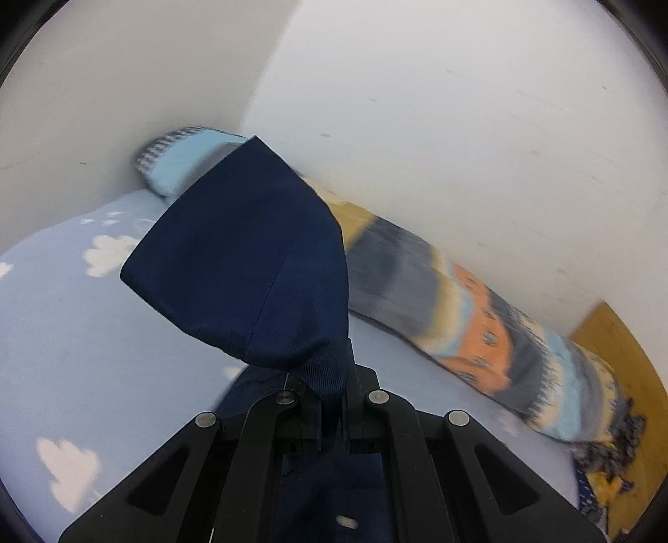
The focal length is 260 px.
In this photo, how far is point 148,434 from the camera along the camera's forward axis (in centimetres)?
19.0

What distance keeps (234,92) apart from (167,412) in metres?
1.002

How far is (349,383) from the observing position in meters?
0.089

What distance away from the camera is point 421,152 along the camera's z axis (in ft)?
2.595

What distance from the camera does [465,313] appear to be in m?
0.495

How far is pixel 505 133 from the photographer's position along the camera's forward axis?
0.660m

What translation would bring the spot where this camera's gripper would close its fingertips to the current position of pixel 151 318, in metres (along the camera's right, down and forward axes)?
(-0.262, 0.022, 0.174)

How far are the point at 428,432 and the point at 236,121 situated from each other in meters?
1.133

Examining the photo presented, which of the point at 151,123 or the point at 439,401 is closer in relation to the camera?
the point at 439,401

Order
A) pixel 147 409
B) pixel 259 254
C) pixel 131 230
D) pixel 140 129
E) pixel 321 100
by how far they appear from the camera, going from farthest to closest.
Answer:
pixel 321 100
pixel 140 129
pixel 131 230
pixel 147 409
pixel 259 254

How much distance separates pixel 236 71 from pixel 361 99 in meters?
0.471

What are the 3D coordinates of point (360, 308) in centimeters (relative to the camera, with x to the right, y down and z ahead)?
(5.5, 5.4, 48.9)

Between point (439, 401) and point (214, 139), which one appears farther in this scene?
point (214, 139)

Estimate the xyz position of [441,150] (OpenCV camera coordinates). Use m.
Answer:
(0.387, -0.457, 0.767)

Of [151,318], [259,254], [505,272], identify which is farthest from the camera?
[505,272]

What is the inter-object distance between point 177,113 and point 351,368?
86.0 cm

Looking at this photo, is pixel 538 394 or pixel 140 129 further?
pixel 140 129

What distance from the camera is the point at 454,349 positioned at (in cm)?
46.2

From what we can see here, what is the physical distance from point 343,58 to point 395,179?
51.9 centimetres

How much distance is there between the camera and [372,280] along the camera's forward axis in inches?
18.39

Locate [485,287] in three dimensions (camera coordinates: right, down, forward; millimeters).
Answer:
(544, 27, 798)

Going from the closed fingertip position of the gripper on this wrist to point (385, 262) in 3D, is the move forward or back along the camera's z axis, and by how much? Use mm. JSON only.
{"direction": "forward", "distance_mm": 355}

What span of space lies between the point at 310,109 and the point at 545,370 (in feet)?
3.621

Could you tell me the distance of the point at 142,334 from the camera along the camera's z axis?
0.914 feet

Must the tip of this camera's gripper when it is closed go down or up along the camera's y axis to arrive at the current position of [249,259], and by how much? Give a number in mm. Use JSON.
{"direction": "up", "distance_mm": 44}

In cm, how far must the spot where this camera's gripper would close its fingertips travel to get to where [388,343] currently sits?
39.9

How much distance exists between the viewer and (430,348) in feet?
1.573
